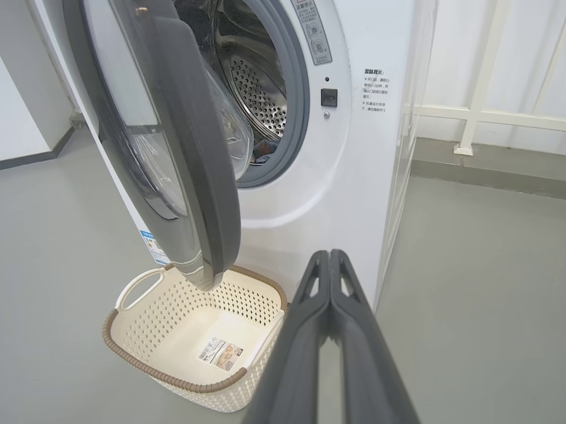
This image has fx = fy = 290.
> What depth does the camera see pixel x=77, y=274 at? Measure in m. Round it. Tell me briefly.
From the lens, pixel x=77, y=274 is about 0.82 m away.
> What's the depth of pixel x=326, y=19 in this frame? Measure in m. Round it. Tell me briefly.
Pixel x=326, y=19 appears at a camera distance of 0.31 m.
> Which is the more faraway one, pixel x=37, y=159 or pixel x=292, y=246? Tell me briefly.
When pixel x=37, y=159 and pixel x=292, y=246 are compared by camera distance, the farther is pixel x=37, y=159.
> Length of the straight line joining pixel x=93, y=343 and pixel x=62, y=316? Measure in m. Round it. Tell me briefly.
Pixel x=93, y=343 and pixel x=62, y=316 sit about 0.13 m from each other.
> What's the distance from my viewpoint to pixel x=62, y=316? Measure in m. Round it. Tell me briefly.
Pixel x=62, y=316 sits 0.71 m from the camera.
> What distance separates pixel x=550, y=32 from the camera? Measure in m. Round it. Tell me briefly.
Pixel x=550, y=32 sits 0.76 m from the camera.
> Please estimate how far pixel x=37, y=159 lies from pixel x=326, y=19. Measure in m. Round it. Tell me briefly.
The estimated distance from pixel x=326, y=19 to pixel x=37, y=159 is 1.75 m.
> Please compute the straight-line distance between pixel x=550, y=32 and pixel x=77, y=274. Measure in m. Round it. Tell me briefly.
The direct distance between pixel x=550, y=32 and pixel x=77, y=274 works out to 1.53 m.
